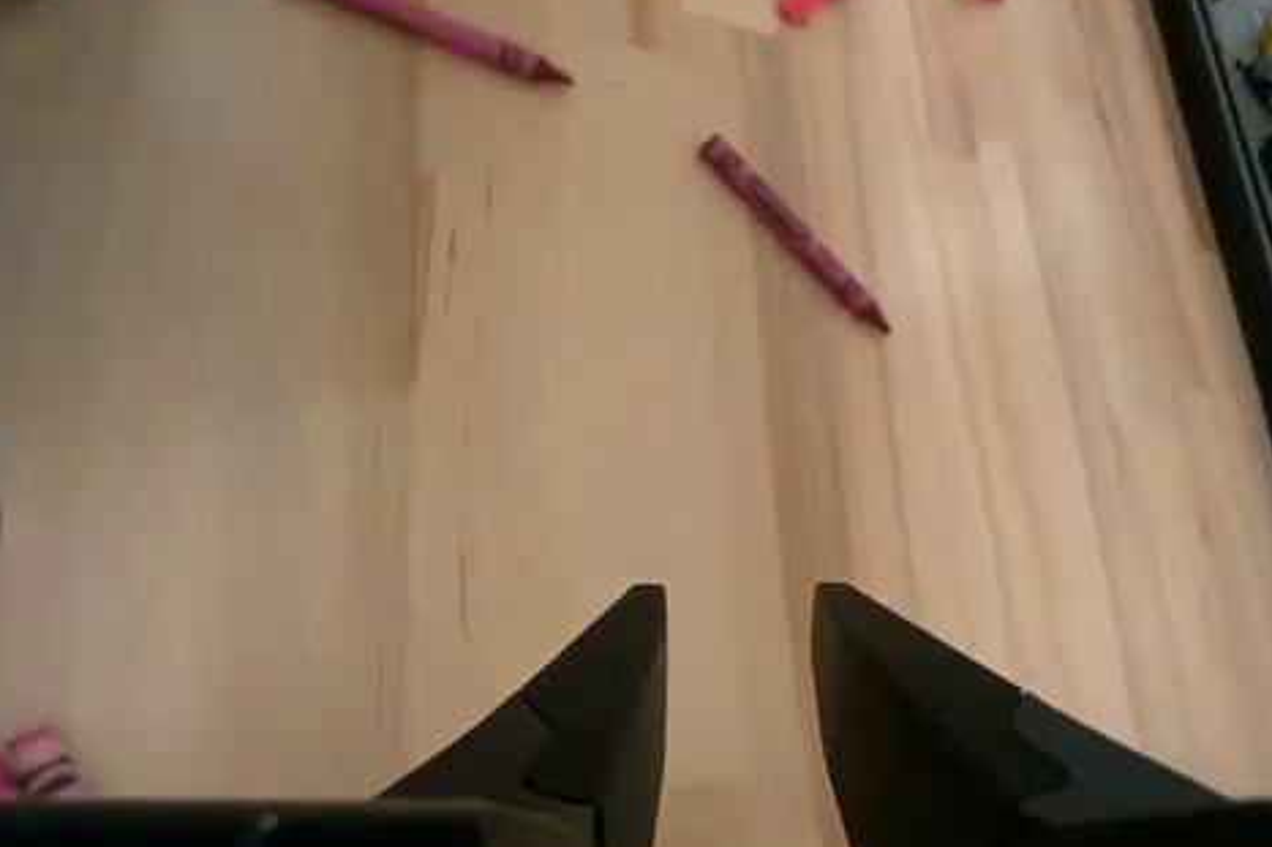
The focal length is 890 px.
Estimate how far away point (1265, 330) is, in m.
0.411
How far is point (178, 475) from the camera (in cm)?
20.6
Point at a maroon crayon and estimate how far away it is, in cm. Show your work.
Position in the image: (783, 221)
Edge pixels: (706, 143), (888, 330)
Apparent span = √((888 - 706)² + (330 - 143)²) = 261 px
Actual span ≈ 9.2 cm
Depth = focal length × actual span / apparent span = 890 × 9.2 / 261 = 31.4 cm
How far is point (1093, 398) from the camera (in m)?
0.357
